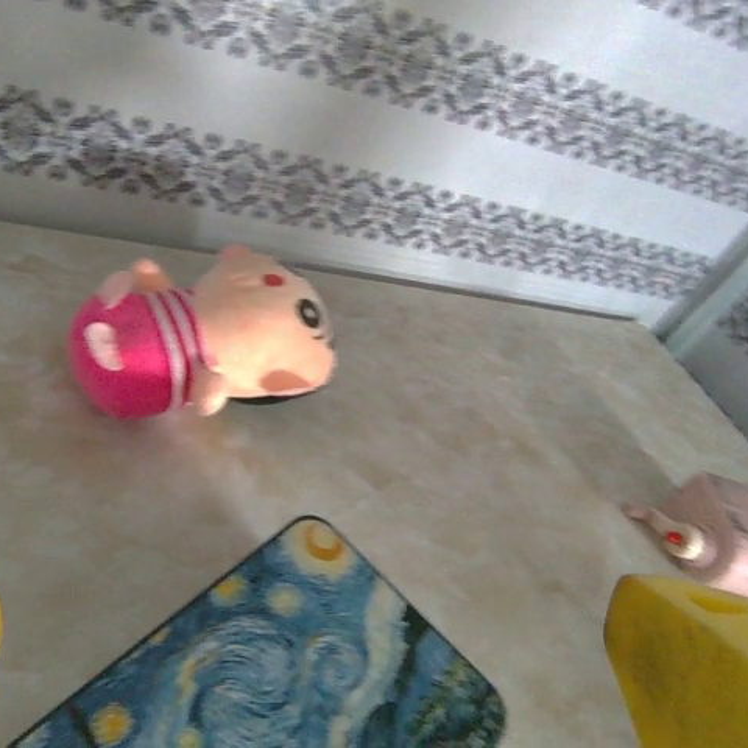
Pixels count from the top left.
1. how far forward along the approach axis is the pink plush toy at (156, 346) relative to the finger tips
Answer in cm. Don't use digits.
twenty-seven centimetres
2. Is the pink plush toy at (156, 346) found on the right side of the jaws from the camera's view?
no
